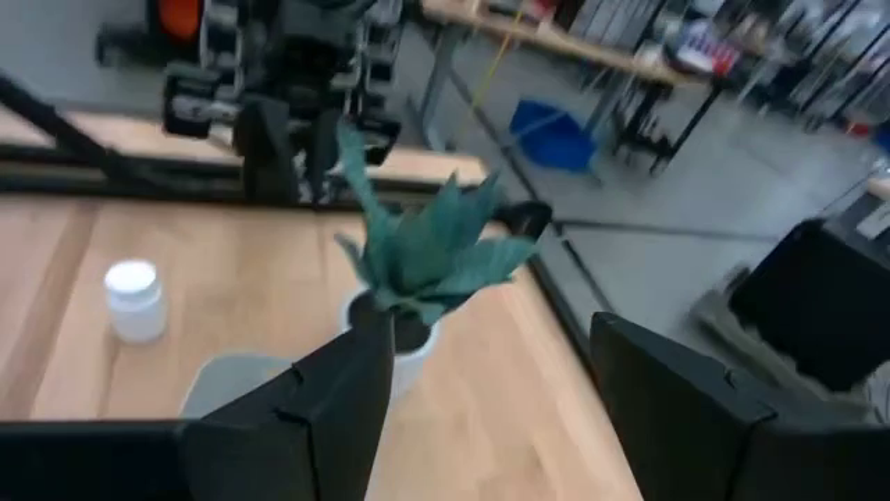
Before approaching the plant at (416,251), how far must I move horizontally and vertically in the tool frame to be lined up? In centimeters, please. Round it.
left 3, then down 6
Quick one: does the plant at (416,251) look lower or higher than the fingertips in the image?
higher
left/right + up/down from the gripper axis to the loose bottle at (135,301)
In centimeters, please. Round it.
left 27, then down 11
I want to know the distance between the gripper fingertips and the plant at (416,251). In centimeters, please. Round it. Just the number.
22
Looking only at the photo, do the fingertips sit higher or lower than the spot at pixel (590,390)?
higher
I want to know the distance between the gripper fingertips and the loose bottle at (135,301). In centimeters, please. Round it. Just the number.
37
